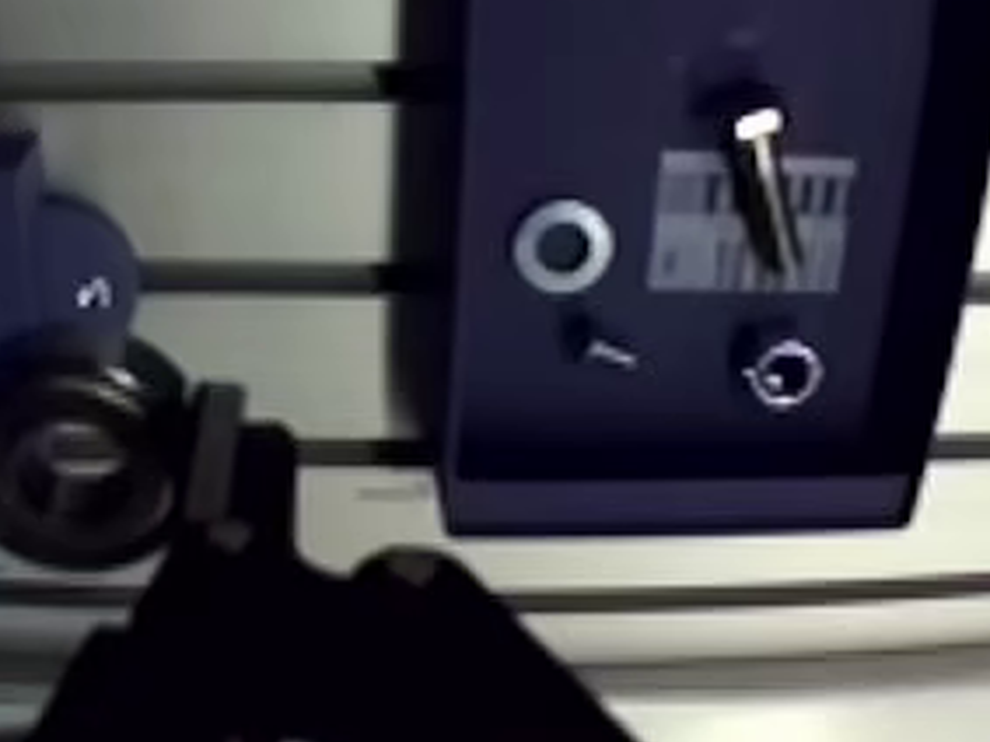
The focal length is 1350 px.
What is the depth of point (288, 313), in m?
0.33
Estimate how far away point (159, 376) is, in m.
0.18
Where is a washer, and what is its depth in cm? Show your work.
Position in the image: (561, 211)
Opposite edges: (512, 248), (613, 248)
Apparent span = 613 - 512 = 101 px
Actual span ≈ 2.4 cm
Distance from the camera = focal length × actual span / apparent span = 1350 × 2.4 / 101 = 32.1 cm
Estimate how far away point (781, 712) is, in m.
0.38
